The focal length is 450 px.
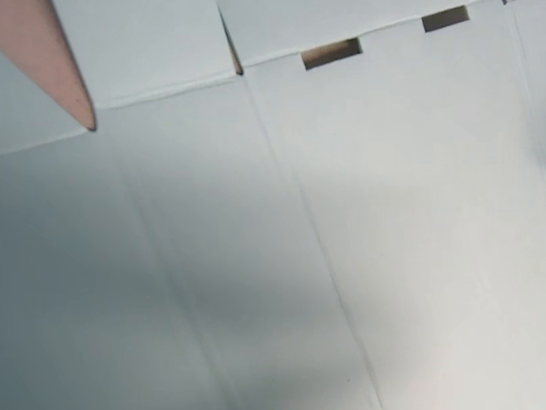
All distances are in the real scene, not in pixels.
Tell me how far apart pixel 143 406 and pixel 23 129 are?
0.198 feet

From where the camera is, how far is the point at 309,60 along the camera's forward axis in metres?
0.142

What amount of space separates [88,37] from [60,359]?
0.066 m

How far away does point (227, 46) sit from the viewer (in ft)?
0.429

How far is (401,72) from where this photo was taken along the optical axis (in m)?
0.155

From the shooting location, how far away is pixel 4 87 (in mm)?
107

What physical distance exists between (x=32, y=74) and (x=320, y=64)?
0.073m

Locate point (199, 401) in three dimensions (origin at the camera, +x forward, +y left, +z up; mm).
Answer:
(110, 18, -45)

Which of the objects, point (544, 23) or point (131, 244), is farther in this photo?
point (544, 23)

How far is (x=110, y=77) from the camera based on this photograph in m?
0.117

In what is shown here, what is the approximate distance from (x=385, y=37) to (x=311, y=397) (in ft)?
0.358

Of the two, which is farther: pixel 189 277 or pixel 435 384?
pixel 435 384

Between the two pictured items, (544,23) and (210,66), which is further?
(544,23)

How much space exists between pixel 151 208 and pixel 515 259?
0.440ft

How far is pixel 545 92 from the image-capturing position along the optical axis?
17.8 centimetres

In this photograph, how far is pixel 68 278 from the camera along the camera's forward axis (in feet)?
0.342

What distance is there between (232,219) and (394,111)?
0.217ft

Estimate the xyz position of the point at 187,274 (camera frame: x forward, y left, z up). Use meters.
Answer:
(0.115, 0.020, -0.017)

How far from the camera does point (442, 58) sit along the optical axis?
16.3 cm

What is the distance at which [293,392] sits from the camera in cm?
12.1

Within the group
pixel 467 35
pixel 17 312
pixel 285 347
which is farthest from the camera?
pixel 467 35

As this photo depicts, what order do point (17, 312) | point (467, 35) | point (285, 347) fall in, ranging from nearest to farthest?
point (17, 312) → point (285, 347) → point (467, 35)

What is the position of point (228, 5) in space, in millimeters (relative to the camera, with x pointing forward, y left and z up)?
(133, 10, 48)
